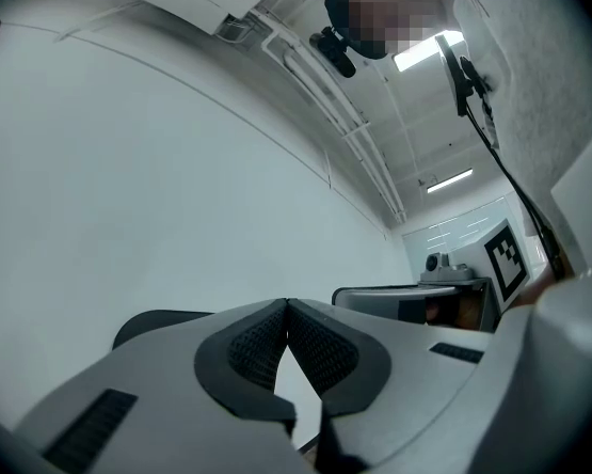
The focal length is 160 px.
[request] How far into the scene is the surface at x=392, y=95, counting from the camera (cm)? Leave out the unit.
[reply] 131.9
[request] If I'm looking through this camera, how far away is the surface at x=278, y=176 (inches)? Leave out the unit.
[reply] 40.3
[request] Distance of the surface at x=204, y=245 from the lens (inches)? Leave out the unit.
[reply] 21.8
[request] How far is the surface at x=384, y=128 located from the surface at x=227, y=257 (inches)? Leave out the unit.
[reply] 134.2
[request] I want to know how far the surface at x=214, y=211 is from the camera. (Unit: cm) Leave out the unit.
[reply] 62.0
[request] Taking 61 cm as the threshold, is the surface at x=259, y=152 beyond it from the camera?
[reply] Yes
